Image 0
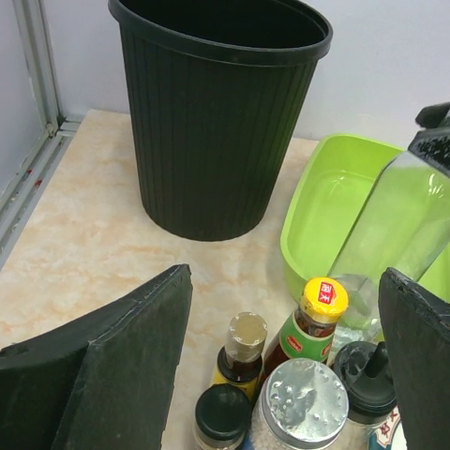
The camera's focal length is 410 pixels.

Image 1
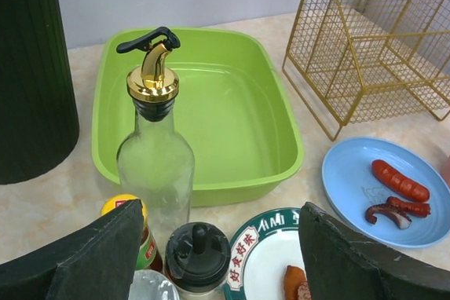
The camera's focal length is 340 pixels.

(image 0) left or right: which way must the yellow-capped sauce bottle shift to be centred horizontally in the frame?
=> left
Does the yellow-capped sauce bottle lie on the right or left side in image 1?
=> left
